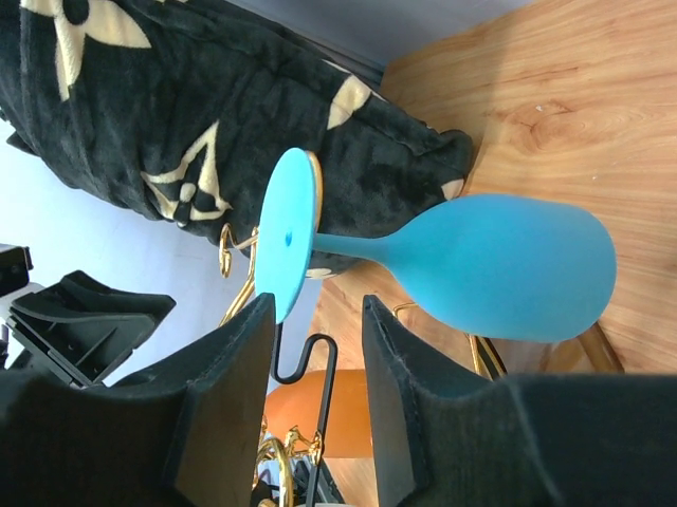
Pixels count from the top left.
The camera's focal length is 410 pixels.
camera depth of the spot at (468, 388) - 3 inches
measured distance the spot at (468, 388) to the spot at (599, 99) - 16 inches
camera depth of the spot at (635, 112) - 13 inches
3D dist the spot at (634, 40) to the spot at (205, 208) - 18 inches
